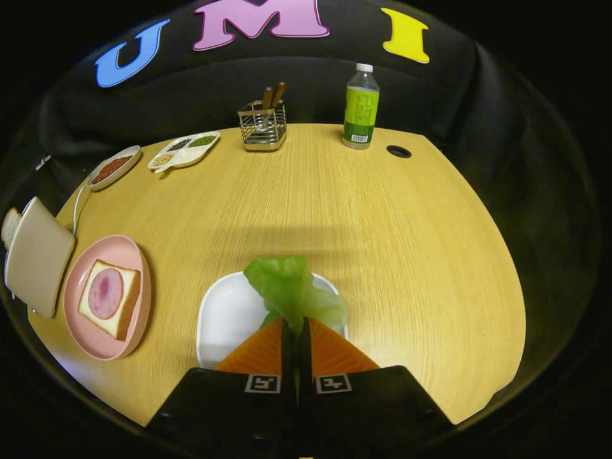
Query: What's the camera's distance to the white tray @ x=226, y=315? A rough figure will do.
Result: Approximately 188 mm
Query: What's the camera's distance to the surface at x=151, y=301? A rough figure will do.
Result: Approximately 192 mm
Query: What's the camera's distance to the surface at x=163, y=271? A rough figure will do.
Result: Approximately 222 mm
Query: What's the camera's distance to the surface at x=320, y=228? A rough figure will do.
Result: Approximately 265 mm
Query: What's the camera's distance to the surface at x=203, y=280? A rough figure will do.
Result: Approximately 217 mm
